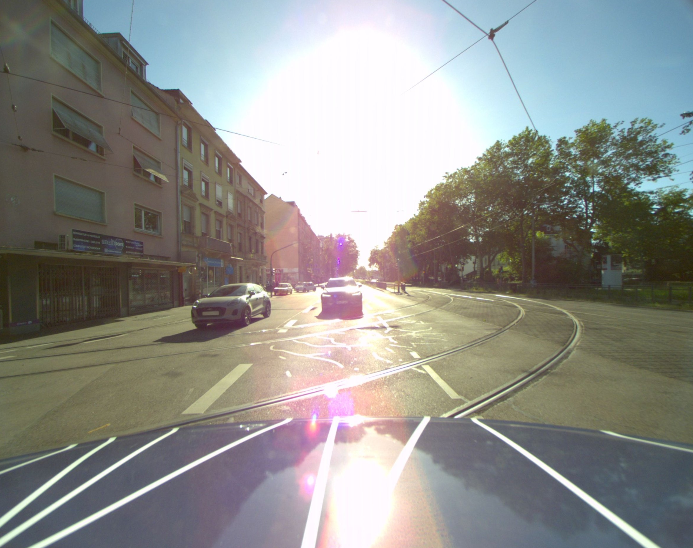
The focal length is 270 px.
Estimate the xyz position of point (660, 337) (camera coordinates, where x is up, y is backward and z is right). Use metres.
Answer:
(-1.55, -6.83, 7.68)

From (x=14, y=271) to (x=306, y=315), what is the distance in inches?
415

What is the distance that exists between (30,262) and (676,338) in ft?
64.6

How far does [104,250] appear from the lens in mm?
10993

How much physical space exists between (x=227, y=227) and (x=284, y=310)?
1438cm

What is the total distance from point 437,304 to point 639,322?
24.9 feet

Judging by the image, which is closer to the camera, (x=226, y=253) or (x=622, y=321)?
(x=622, y=321)

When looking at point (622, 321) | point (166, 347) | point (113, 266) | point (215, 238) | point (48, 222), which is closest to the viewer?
point (166, 347)

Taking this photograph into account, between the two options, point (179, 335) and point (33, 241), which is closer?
point (179, 335)

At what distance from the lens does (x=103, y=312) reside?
12.3 m

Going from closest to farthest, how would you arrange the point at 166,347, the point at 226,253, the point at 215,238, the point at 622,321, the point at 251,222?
the point at 166,347 → the point at 622,321 → the point at 215,238 → the point at 226,253 → the point at 251,222

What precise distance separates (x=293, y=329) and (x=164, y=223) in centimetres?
1354

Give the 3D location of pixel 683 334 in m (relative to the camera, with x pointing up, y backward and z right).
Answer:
(-1.52, -7.00, 8.43)

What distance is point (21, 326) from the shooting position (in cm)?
899

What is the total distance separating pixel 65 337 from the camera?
8899mm

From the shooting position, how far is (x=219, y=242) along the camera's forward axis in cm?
2265

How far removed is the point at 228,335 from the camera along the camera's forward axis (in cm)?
812

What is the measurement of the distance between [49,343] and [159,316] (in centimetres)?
567

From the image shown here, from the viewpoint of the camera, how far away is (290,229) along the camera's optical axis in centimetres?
6425

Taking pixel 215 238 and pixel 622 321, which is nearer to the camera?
pixel 622 321

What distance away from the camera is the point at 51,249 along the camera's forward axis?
10.3 metres

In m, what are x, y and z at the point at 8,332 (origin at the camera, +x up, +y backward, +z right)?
(-2.01, -8.67, -11.59)

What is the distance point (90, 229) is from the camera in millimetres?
11736
